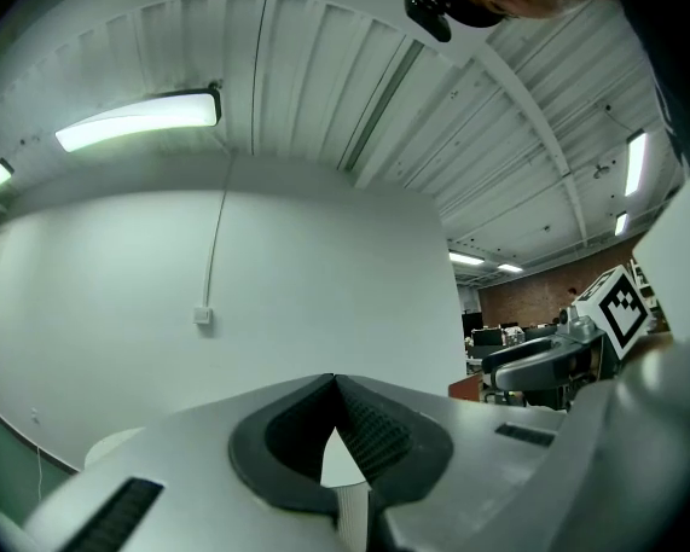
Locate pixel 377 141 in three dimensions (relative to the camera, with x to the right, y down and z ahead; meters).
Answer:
(0.243, -0.971, 1.163)

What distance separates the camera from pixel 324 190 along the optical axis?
1.375 metres

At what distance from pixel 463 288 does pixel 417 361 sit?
4.458 metres

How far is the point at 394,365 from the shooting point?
3.876 ft

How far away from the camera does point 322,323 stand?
1075 mm

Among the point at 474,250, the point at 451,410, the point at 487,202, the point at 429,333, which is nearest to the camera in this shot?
the point at 451,410

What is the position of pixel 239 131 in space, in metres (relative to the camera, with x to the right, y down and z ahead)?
(-0.752, -1.082, 1.033)

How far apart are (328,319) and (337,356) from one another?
0.239m

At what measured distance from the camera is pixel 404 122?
3.109 feet

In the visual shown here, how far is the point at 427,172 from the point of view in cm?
162.3

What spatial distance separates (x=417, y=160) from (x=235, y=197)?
156.0 cm

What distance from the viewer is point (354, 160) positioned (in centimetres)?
146.2

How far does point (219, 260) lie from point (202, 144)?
3.326 feet

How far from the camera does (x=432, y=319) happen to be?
4.686 feet

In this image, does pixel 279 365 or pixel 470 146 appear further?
pixel 470 146

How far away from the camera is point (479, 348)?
10.019 ft

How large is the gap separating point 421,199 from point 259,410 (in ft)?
7.089

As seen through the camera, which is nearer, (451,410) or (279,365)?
(451,410)

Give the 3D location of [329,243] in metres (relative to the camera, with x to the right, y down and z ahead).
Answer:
(-0.107, -0.227, 1.251)

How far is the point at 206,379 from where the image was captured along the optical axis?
0.731m

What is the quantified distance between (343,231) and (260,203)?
619 millimetres

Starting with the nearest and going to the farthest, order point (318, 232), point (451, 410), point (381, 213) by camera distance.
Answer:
point (451, 410), point (318, 232), point (381, 213)

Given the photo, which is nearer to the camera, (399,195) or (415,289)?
(415,289)
